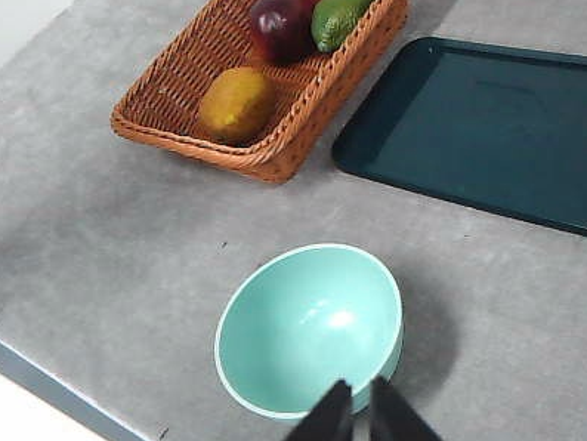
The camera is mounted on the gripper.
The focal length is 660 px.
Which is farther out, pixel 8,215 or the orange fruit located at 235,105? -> pixel 8,215
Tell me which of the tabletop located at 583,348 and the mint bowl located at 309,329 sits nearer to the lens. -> the tabletop
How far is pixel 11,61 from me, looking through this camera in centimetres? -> 87.6 centimetres
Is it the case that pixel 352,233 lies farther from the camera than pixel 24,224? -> no
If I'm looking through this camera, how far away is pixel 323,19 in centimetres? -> 59.5 centimetres
